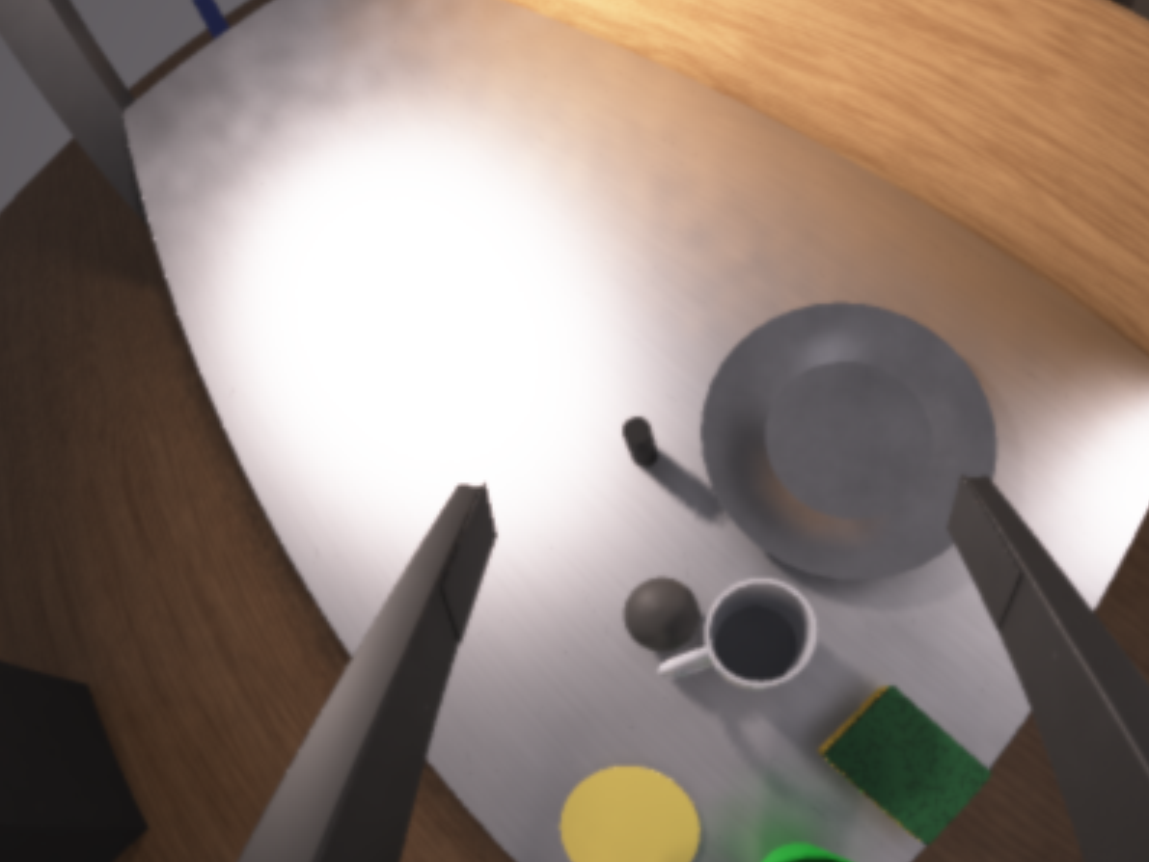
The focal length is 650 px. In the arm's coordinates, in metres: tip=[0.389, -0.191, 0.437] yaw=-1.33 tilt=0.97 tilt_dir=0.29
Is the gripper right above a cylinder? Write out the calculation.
Cylinder: at (641, 441)
Spot straight below the gripper: (731, 652)
Error right in the image ~ -0.065 m
Error up in the image ~ 0.161 m
Image right, in the arm's axes = (cos(yaw), sin(yaw)) = (cos(-1.33), sin(-1.33)) = (0.238, -0.971)
Image up, in the arm's axes = (-sin(yaw), cos(yaw)) = (0.971, 0.238)
Move = error right * image right + error up * image up = -0.065 * (0.238, -0.971) + 0.161 * (0.971, 0.238) = (0.141, 0.101) m
New position = tip + move = (0.389, -0.191) + (0.141, 0.101) = (0.530, -0.090) m
Distance to move = sqrt(0.141**2 + 0.101**2) = 0.173 m
Lined up (within 0.02 m)? 0.173 >= 0.02, so no
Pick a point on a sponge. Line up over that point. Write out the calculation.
Sponge: at (904, 765)
Spot straight below the gripper: (731, 652)
Error right in the image ~ 0.120 m
Error up in the image ~ -0.095 m
Image right, in the arm's axes = (cos(yaw), sin(yaw)) = (cos(-1.33), sin(-1.33)) = (0.238, -0.971)
Image up, in the arm's axes = (-sin(yaw), cos(yaw)) = (0.971, 0.238)
Move = error right * image right + error up * image up = 0.120 * (0.238, -0.971) + (-0.095) * (0.971, 0.238) = (-0.064, -0.139) m
New position = tip + move = (0.389, -0.191) + (-0.064, -0.139) = (0.325, -0.330) m
Distance to move = sqrt((-0.064)**2 + (-0.139)**2) = 0.153 m
Lined up already (within 0.02 m)? 0.153 >= 0.02, so no
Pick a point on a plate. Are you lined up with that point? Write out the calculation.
Plate: at (846, 438)
Spot straight below the gripper: (731, 652)
Error right in the image ~ 0.104 m
Error up in the image ~ 0.176 m
Image right, in the arm's axes = (cos(yaw), sin(yaw)) = (cos(-1.33), sin(-1.33)) = (0.238, -0.971)
Image up, in the arm's axes = (-sin(yaw), cos(yaw)) = (0.971, 0.238)
Move = error right * image right + error up * image up = 0.104 * (0.238, -0.971) + 0.176 * (0.971, 0.238) = (0.196, -0.059) m
New position = tip + move = (0.389, -0.191) + (0.196, -0.059) = (0.585, -0.250) m
Distance to move = sqrt(0.196**2 + (-0.059)**2) = 0.205 m
Lined up (within 0.02 m)? 0.205 >= 0.02, so no
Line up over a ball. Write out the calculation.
Ball: at (661, 614)
Spot straight below the gripper: (731, 652)
Error right in the image ~ -0.049 m
Error up in the image ~ 0.024 m
Image right, in the arm's axes = (cos(yaw), sin(yaw)) = (cos(-1.33), sin(-1.33)) = (0.238, -0.971)
Image up, in the arm's axes = (-sin(yaw), cos(yaw)) = (0.971, 0.238)
Move = error right * image right + error up * image up = -0.049 * (0.238, -0.971) + 0.024 * (0.971, 0.238) = (0.012, 0.053) m
New position = tip + move = (0.389, -0.191) + (0.012, 0.053) = (0.401, -0.138) m
Distance to move = sqrt(0.012**2 + 0.053**2) = 0.054 m
Lined up already (within 0.02 m)? 0.054 >= 0.02, so no
